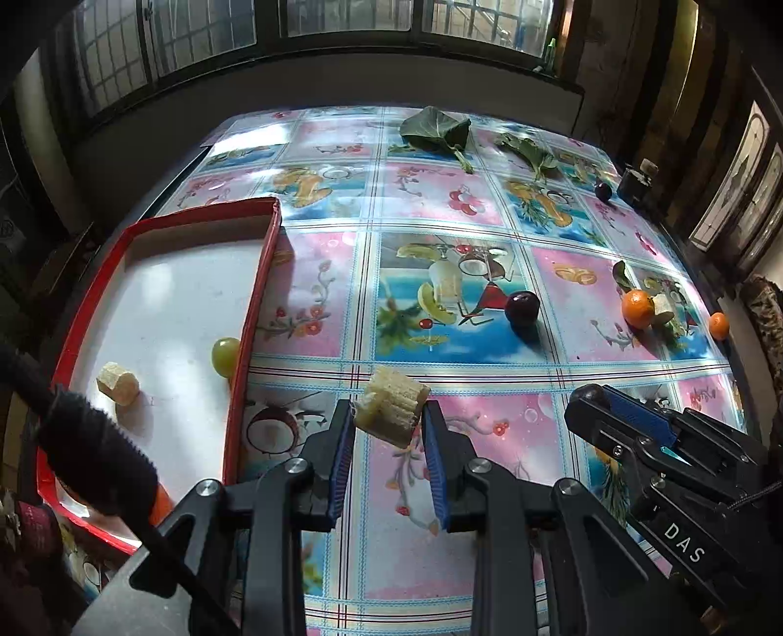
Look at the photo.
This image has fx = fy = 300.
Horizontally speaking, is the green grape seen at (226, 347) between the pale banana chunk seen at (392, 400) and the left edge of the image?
yes
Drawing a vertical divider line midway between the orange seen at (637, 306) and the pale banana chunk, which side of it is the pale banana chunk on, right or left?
left
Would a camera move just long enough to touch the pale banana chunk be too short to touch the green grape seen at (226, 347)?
yes
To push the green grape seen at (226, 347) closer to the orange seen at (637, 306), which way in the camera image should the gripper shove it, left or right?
right
